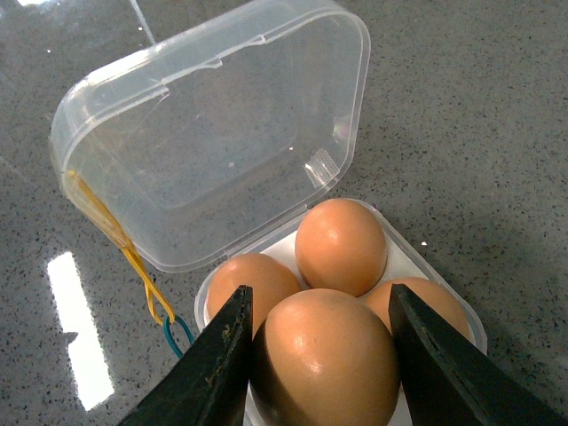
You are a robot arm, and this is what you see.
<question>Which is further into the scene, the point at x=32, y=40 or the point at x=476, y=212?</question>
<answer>The point at x=32, y=40 is further.</answer>
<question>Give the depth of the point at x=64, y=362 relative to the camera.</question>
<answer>About 0.19 meters.</answer>
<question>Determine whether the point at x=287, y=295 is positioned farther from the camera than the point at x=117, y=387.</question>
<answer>no</answer>
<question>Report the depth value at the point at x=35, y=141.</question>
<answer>Around 0.30 meters.</answer>
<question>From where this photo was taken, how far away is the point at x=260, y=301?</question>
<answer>About 0.14 meters from the camera.</answer>
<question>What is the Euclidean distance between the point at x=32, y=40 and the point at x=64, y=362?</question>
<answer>Around 0.40 meters, point to point.</answer>
